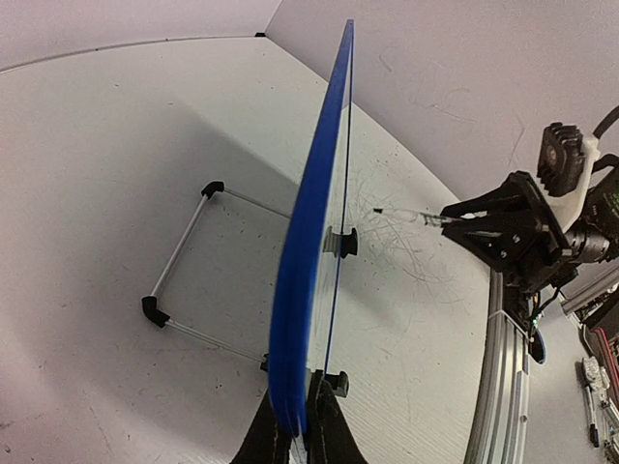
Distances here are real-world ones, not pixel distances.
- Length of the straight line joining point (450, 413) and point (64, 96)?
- They're about 22.4 inches apart.
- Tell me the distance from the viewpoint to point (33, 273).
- Its depth is about 7.3 inches.
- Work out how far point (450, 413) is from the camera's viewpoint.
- The camera is 11.7 inches from point (450, 413).
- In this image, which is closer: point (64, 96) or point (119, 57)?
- Point (64, 96), it seems.
